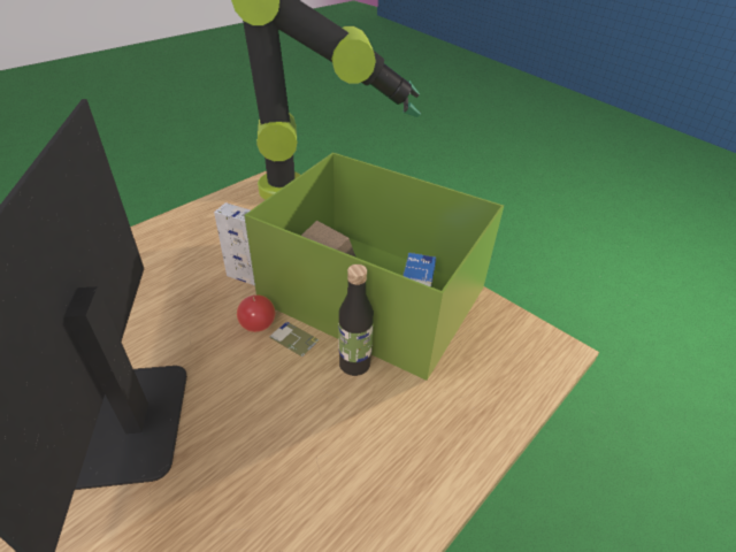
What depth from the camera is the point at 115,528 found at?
69.9 cm

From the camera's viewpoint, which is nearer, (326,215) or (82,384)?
(82,384)

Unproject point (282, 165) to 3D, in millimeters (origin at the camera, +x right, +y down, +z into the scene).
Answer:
(-226, -292, 1301)

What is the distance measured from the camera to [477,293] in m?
1.074

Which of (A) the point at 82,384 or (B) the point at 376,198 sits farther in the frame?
(B) the point at 376,198

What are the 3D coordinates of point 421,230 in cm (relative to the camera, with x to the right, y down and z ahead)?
(12.0, -10.2, 110.5)

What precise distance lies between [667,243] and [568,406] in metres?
1.309

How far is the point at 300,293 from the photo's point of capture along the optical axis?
37.87 inches

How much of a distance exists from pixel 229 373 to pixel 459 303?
445mm

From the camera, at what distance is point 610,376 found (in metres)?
1.886

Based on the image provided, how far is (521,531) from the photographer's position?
1441 millimetres

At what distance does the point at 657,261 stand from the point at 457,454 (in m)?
2.110

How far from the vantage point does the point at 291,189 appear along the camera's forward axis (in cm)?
101.3

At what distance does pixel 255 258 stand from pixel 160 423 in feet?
1.122

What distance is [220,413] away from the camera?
846 millimetres

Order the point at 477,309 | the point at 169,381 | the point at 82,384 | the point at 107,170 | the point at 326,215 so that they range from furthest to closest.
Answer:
the point at 326,215, the point at 477,309, the point at 169,381, the point at 107,170, the point at 82,384

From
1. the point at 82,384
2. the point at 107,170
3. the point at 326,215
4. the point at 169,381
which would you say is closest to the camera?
the point at 82,384

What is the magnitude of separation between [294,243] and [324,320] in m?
0.175

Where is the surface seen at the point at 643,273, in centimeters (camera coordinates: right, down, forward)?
(131.9, -1.4, 236.8)

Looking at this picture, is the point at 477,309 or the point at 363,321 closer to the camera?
the point at 363,321

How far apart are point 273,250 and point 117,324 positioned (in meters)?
0.290

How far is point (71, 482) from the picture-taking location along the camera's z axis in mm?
618

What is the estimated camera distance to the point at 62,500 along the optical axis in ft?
1.946
